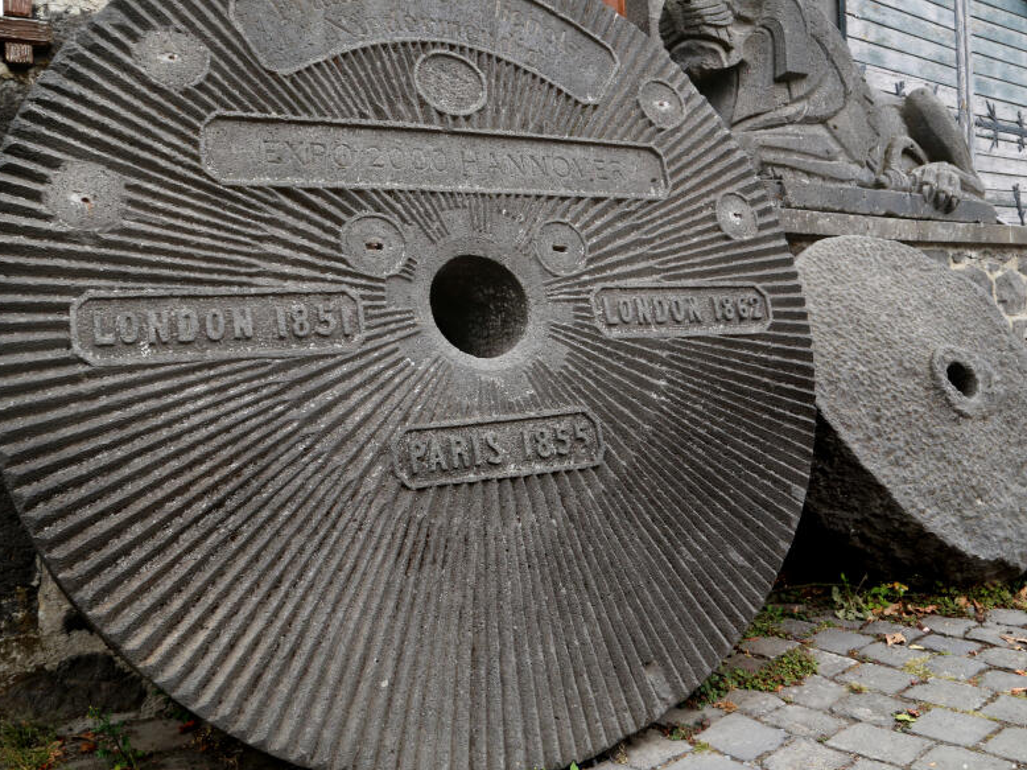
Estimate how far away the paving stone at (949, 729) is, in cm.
180.9
